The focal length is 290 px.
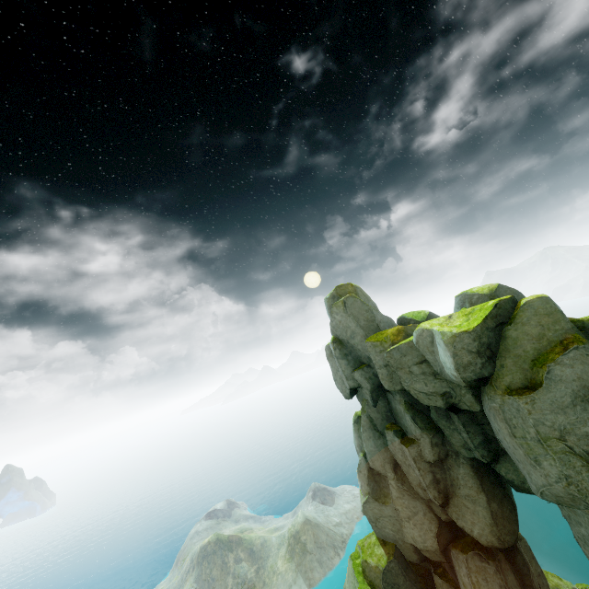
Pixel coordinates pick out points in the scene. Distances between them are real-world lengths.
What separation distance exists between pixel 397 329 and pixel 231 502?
69609mm

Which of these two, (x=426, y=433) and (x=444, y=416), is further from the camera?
(x=426, y=433)

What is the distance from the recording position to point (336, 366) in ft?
55.4

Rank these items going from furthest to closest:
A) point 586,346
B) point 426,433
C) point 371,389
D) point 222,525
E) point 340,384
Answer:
point 222,525 → point 340,384 → point 371,389 → point 426,433 → point 586,346

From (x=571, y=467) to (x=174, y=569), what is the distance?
6949 cm

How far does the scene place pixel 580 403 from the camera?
7.38 meters

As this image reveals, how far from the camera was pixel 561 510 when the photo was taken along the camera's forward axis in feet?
27.1

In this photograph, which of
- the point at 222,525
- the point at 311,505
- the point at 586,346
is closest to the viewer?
the point at 586,346

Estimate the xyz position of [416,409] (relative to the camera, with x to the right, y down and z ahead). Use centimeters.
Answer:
(552, 523, 1333)

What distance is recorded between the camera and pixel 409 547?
15.3m

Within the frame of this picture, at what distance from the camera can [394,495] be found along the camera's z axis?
1471 centimetres

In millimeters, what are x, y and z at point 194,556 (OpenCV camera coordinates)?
(-15883, 41647, 46844)

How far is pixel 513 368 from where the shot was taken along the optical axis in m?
8.48

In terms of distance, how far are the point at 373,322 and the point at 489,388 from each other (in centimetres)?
721

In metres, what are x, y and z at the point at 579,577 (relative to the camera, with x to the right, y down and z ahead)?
(32.25, 32.04, 33.34)

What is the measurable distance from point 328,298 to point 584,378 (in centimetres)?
1196

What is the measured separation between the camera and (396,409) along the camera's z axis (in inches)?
568

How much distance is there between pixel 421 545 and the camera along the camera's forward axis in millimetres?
14047

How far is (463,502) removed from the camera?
1248 centimetres

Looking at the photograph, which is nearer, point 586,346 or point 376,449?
point 586,346

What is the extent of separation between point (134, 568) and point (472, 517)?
97285 millimetres

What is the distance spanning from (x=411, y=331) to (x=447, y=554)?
36.5 ft
